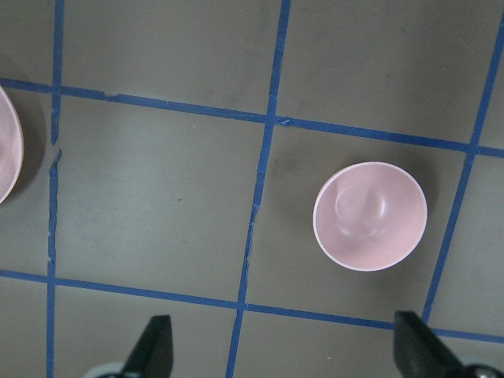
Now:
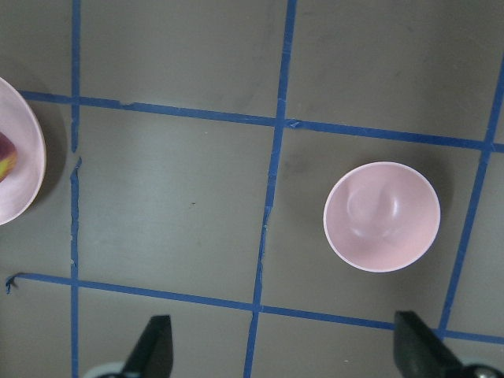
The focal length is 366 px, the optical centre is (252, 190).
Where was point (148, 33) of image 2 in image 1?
[136, 22]
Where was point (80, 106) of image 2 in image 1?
[62, 96]
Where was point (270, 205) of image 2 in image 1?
[258, 202]
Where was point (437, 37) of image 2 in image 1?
[428, 39]
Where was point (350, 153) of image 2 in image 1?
[340, 153]
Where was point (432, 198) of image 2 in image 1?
[419, 199]
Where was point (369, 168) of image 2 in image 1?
[359, 168]
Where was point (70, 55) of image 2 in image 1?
[51, 41]
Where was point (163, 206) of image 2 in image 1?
[148, 202]
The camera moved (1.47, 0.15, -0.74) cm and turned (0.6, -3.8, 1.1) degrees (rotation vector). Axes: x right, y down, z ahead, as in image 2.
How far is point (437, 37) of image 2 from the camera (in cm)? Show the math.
In image 1: (428, 39)
Lens distortion: small
With the camera's turn undone = (428, 39) rotated by (-0.6, 3.8, -1.1) degrees = (455, 35)
Shift in x = 455 - 437 = 18 px
Pixels from centre = 455 - 252 = 203 px
Depth = (focal length * move right - pixels from centre * move ahead) / shift = (366 * 1.47 - 203 * (-0.74)) / 18 = (538.02 - (-150.22)) / 18 = 688.24 / 18 = 38.2 cm
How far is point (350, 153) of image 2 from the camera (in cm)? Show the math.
In image 1: (340, 153)
Lens distortion: small
With the camera's turn undone = (340, 153) rotated by (-0.6, 3.8, -1.1) degrees = (365, 154)
Shift in x = 365 - 350 = 15 px
Pixels from centre = 365 - 252 = 113 px
Depth = (focal length * move right - pixels from centre * move ahead) / shift = (366 * 1.47 - 113 * (-0.74)) / 15 = (538.02 - (-83.62)) / 15 = 621.64 / 15 = 41.4 cm
